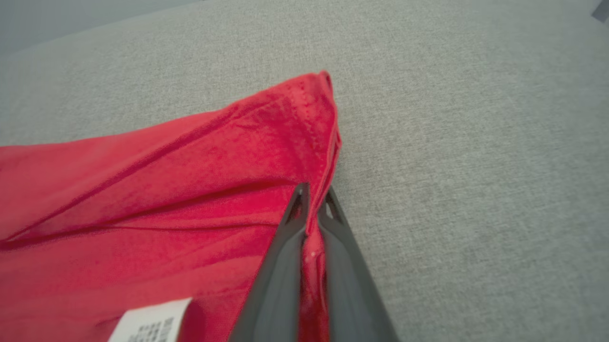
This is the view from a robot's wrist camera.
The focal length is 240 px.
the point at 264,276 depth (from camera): 6.1 centimeters
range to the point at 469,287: 9.6 centimeters
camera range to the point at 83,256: 11.2 centimeters
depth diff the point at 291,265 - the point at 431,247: -3.9 centimeters
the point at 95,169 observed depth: 13.2 centimeters
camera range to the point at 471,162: 12.2 centimeters
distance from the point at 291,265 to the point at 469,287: 8.2 centimeters
